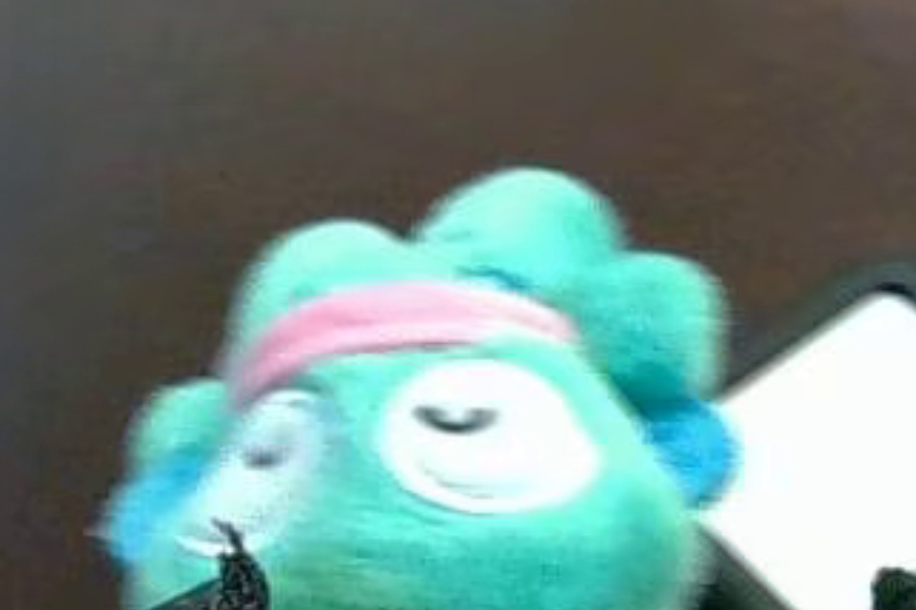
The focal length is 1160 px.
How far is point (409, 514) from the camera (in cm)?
11.7
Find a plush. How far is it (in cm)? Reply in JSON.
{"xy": [460, 446], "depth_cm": 12.1}
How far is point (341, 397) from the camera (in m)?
0.125
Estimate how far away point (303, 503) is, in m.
0.121
